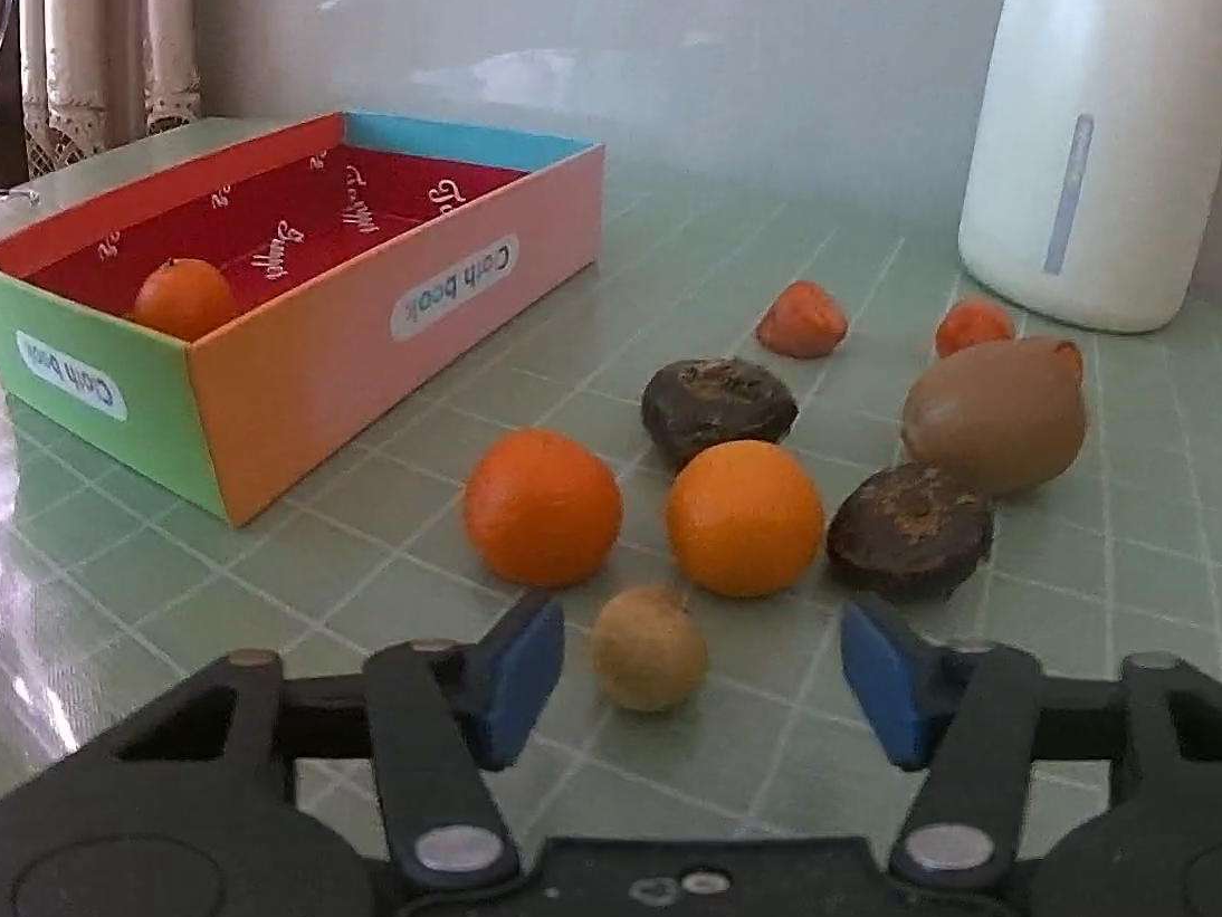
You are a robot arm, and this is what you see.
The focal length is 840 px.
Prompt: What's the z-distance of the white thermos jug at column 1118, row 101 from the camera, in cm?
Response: 31.8cm

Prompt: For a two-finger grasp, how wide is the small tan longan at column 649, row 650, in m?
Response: 0.024m

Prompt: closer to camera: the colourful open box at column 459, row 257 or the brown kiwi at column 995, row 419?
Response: the brown kiwi

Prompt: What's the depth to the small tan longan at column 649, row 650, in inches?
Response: 6.5in

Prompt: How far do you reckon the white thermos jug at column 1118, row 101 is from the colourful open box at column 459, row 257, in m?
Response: 0.283m

